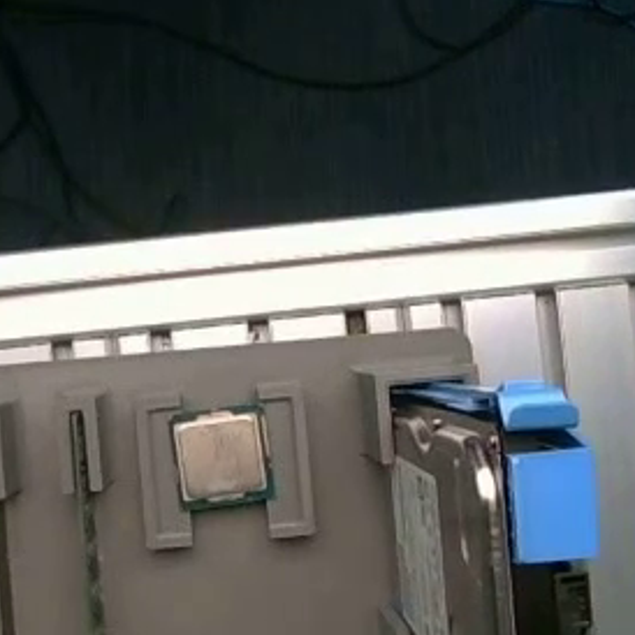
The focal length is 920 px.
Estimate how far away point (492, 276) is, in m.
0.378
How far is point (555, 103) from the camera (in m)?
1.210
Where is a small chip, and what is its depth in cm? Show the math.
Pixel: (223, 457)
Opposite edges: (216, 412), (228, 504)
Apparent size = √((228 - 216)² + (504 - 412)²) = 93 px
Real size ≈ 3.6 cm
Depth = focal length × real size / apparent size = 920 × 3.6 / 93 = 35.6 cm
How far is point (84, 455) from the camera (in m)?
0.342
